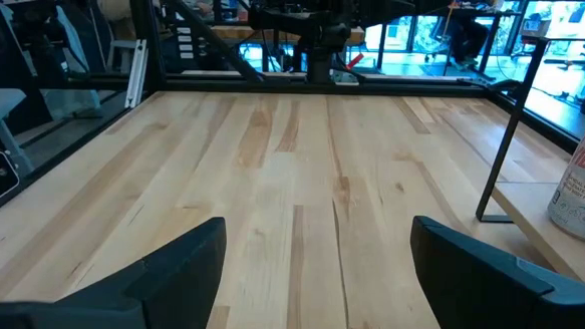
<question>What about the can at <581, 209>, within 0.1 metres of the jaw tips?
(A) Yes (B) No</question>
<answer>B</answer>
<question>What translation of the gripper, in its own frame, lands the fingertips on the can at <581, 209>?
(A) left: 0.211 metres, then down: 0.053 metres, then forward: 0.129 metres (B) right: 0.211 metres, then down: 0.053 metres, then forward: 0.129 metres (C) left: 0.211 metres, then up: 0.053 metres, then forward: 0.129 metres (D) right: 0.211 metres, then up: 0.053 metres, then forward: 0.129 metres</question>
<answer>B</answer>
